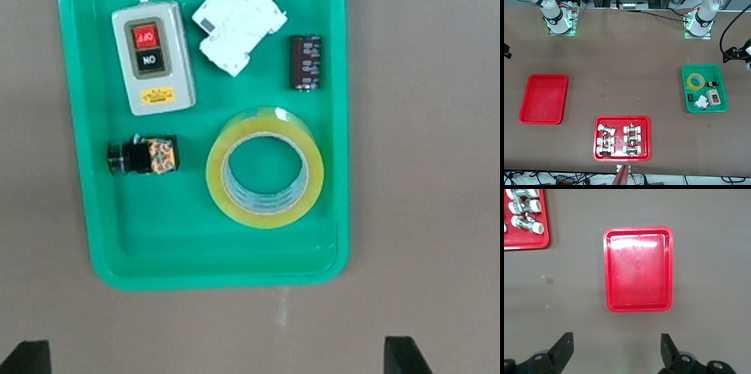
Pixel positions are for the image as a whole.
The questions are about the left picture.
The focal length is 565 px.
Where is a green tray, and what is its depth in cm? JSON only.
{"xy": [99, 216], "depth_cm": 56.6}
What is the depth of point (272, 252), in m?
0.601
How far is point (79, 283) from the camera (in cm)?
61.6
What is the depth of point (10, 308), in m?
0.625
